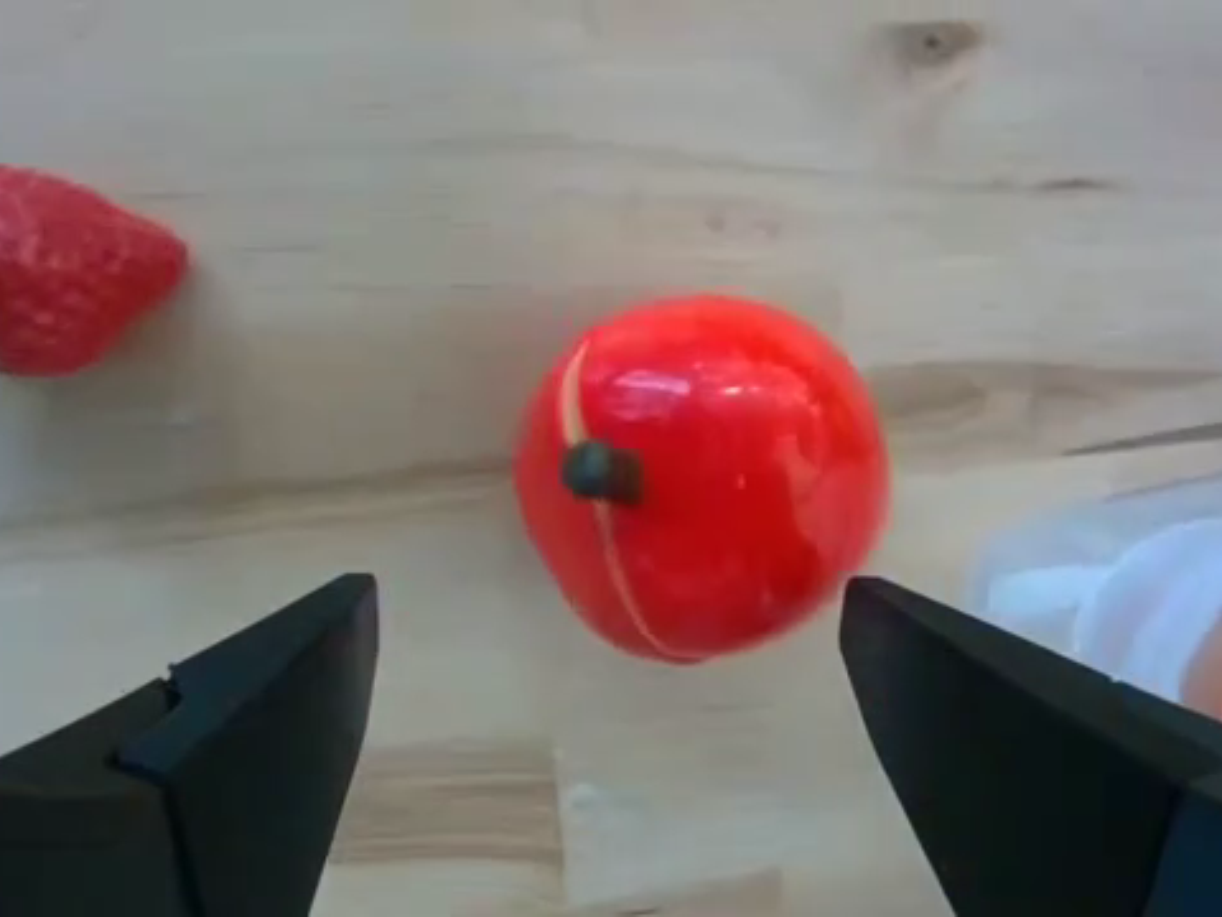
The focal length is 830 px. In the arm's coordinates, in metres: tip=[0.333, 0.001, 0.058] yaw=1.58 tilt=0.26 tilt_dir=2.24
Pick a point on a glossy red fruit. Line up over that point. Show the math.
Glossy red fruit: pixel (698, 459)
Spot straight below the gripper: (589, 580)
Error right in the picture ≈ 0.014 m
Error up in the picture ≈ 0.019 m
Picture right, in the arm's axes = (cos(yaw), sin(yaw)) = (cos(1.58), sin(1.58)) = (-0.009, 1.000)
Picture up, in the arm's axes = (-sin(yaw), cos(yaw)) = (-1.000, -0.009)
Move = error right · picture right + error up · picture up = 0.014 · (-0.009, 1.000) + 0.019 · (-1.000, -0.009) = (-0.019, 0.014) m
New position = tip + move = (0.333, 0.001) + (-0.019, 0.014) = (0.314, 0.015) m
Distance to move = √((-0.019)² + 0.014²) = 0.024 m
Already lined up (within 0.02 m)? 0.024 ≥ 0.02, so no
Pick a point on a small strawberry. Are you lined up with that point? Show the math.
Small strawberry: pixel (59, 266)
Spot straight below the gripper: (589, 580)
Error right in the picture ≈ -0.075 m
Error up in the picture ≈ 0.046 m
Picture right, in the arm's axes = (cos(yaw), sin(yaw)) = (cos(1.58), sin(1.58)) = (-0.009, 1.000)
Picture up, in the arm's axes = (-sin(yaw), cos(yaw)) = (-1.000, -0.009)
Move = error right · picture right + error up · picture up = -0.075 · (-0.009, 1.000) + 0.046 · (-1.000, -0.009) = (-0.045, -0.075) m
New position = tip + move = (0.333, 0.001) + (-0.045, -0.075) = (0.288, -0.074) m
Distance to move = √((-0.045)² + (-0.075)²) = 0.087 m
Lined up (within 0.02 m)? 0.087 ≥ 0.02, so no
